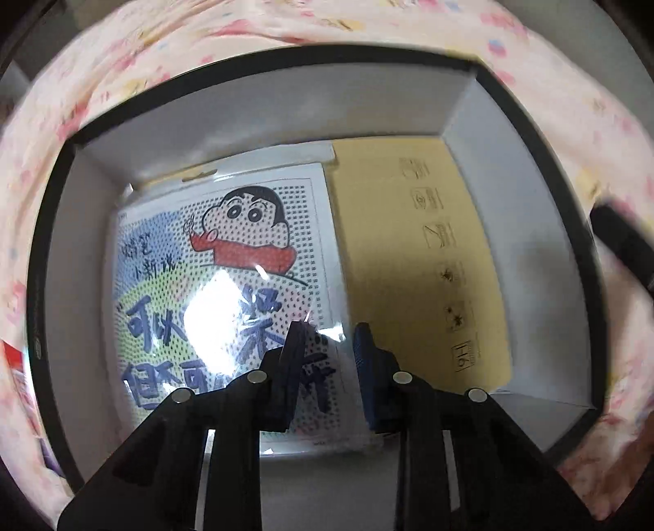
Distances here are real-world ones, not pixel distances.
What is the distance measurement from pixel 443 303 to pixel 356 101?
15.3cm

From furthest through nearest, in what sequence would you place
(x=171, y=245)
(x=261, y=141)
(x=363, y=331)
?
(x=261, y=141), (x=171, y=245), (x=363, y=331)

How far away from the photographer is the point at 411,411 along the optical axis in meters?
0.064

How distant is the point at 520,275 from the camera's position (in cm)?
14.1

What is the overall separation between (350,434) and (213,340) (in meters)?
0.105

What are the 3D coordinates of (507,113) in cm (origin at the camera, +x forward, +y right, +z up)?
(11.5, 12.9, 10.8)

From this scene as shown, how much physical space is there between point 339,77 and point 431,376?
0.200 metres

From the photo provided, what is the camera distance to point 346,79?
13.0 cm

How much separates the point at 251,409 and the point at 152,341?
0.117m

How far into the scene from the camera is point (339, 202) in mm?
161

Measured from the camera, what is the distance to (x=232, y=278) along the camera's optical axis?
5.91 inches

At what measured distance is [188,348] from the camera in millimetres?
138

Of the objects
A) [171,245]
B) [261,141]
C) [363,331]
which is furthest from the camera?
[261,141]

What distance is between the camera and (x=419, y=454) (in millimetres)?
47

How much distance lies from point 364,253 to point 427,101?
0.131 meters

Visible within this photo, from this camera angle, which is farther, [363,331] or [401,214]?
[401,214]

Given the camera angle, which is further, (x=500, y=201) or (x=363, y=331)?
(x=500, y=201)

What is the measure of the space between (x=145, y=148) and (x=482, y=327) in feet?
0.931

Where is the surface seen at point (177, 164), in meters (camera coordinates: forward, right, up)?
(0.164, -0.118, 0.083)

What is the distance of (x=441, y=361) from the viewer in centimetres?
14.2

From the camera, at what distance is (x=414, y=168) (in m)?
0.170

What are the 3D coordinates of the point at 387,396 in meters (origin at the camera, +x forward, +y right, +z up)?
(0.077, 0.022, -0.044)
